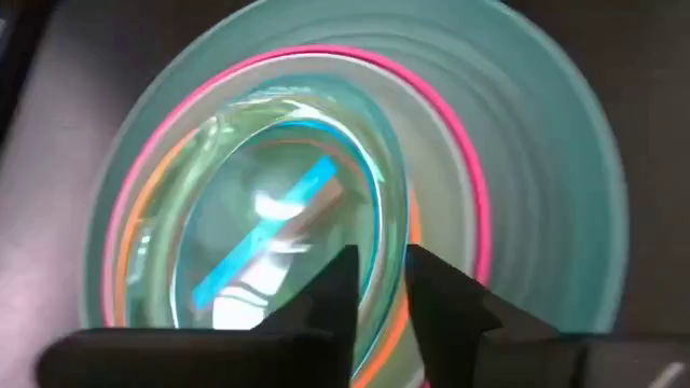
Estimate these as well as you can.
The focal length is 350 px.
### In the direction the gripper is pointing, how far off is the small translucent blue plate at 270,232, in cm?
6.4 cm

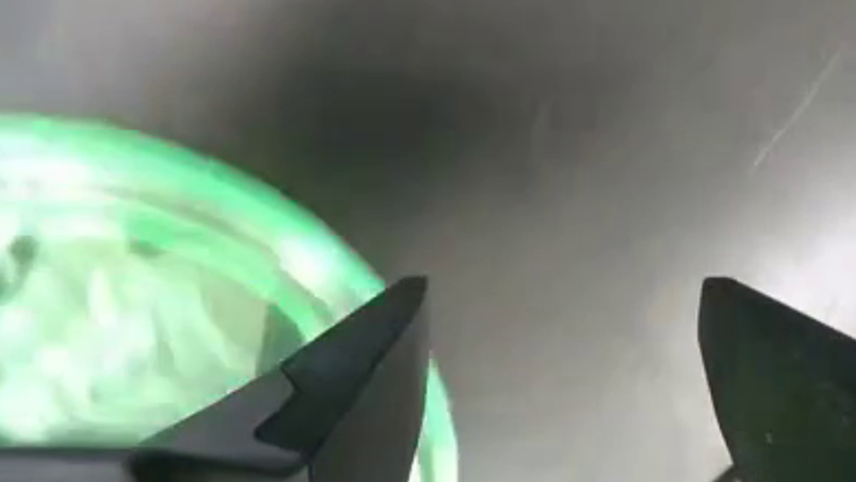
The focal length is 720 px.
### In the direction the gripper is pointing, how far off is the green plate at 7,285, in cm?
3.1 cm

